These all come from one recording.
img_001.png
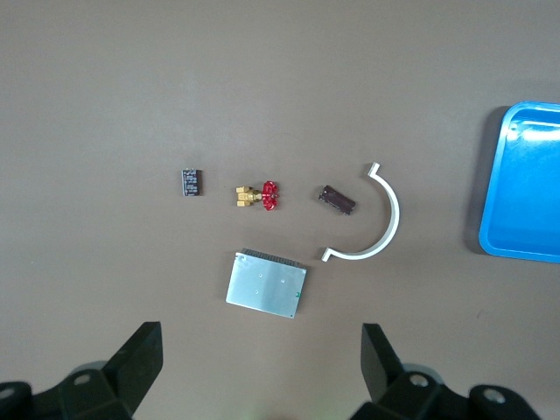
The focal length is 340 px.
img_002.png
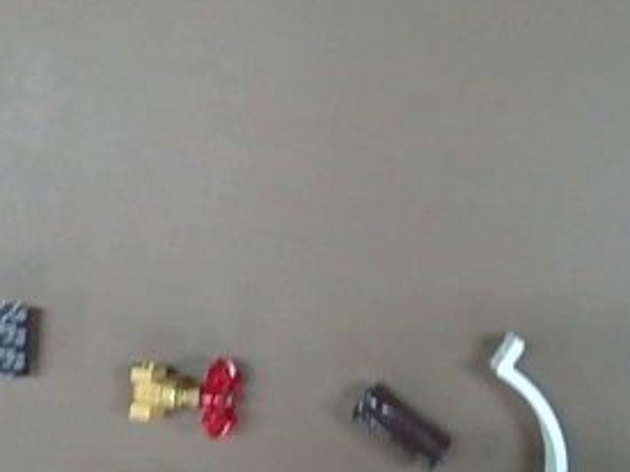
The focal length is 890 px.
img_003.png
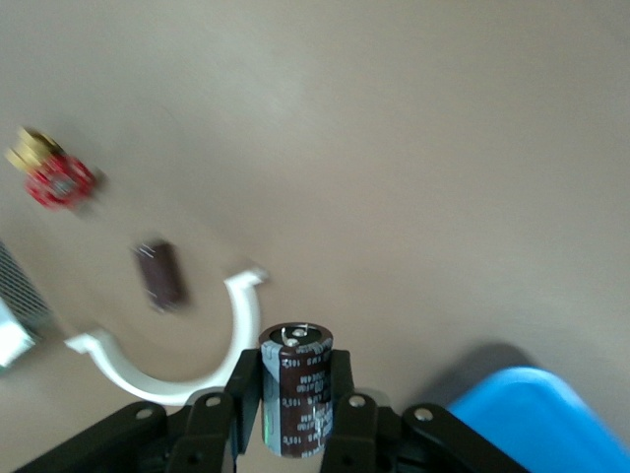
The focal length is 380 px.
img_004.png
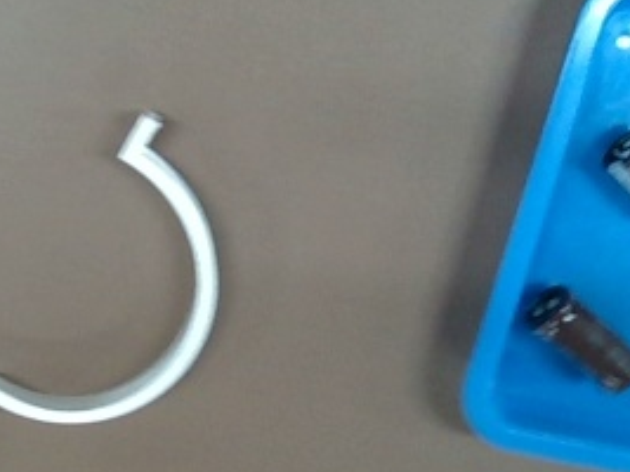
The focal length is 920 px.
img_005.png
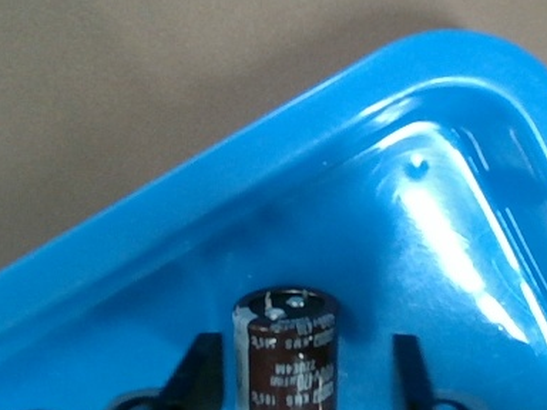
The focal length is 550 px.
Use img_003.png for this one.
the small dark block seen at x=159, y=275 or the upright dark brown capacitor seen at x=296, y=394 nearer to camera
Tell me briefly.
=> The upright dark brown capacitor.
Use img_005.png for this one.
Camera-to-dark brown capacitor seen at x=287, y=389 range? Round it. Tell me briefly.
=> Approximately 0.15 m.
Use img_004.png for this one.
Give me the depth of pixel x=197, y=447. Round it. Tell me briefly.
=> Looks like 0.53 m.
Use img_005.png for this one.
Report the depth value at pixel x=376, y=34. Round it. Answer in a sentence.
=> Its depth is about 0.16 m.
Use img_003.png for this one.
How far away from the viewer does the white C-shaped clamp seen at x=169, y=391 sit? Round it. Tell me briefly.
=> Roughly 0.36 m from the viewpoint.
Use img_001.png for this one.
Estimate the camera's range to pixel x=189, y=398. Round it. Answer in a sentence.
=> That's 0.70 m.
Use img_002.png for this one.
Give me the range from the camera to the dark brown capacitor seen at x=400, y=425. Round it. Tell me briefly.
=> 0.57 m.
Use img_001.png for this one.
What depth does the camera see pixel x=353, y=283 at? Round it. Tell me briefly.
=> 0.65 m or so.
